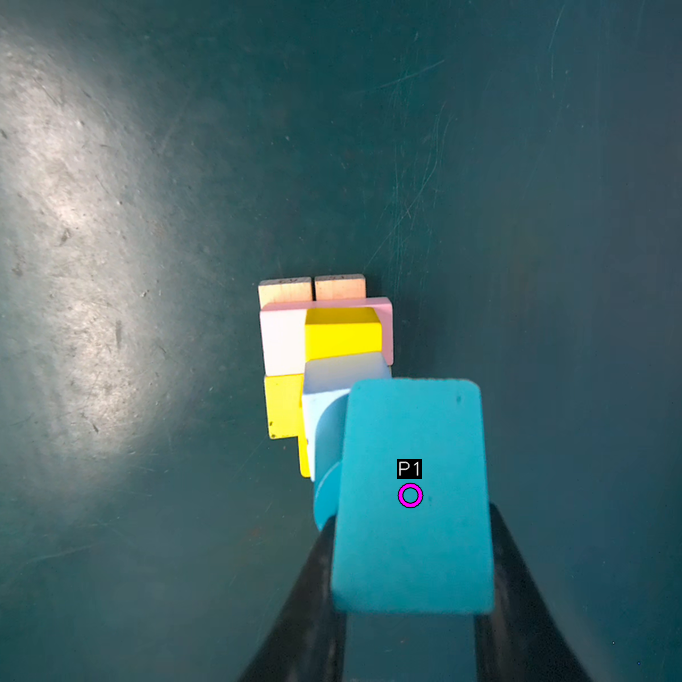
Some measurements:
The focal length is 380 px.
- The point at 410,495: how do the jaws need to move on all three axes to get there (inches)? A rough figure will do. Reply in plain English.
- Relative to the jaws and in their own frame, the point at 410,495 is 0 inches to the right, 1 inch up and 1 inch back.
